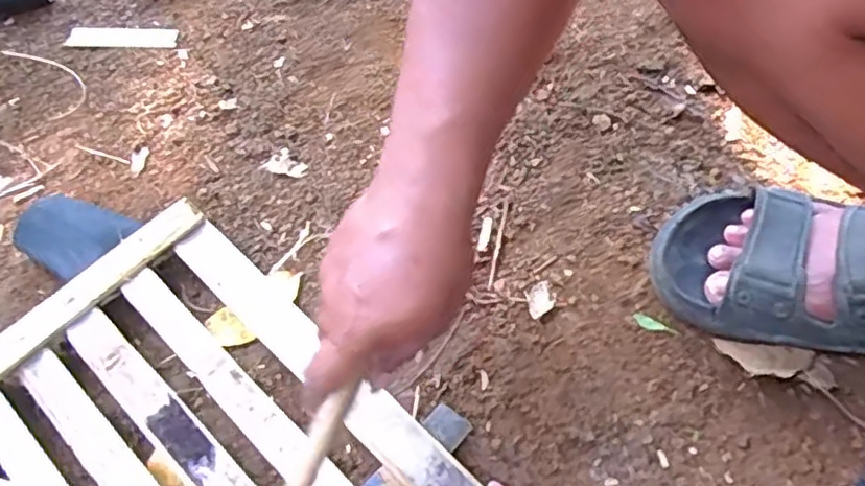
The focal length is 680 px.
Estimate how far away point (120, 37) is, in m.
0.726
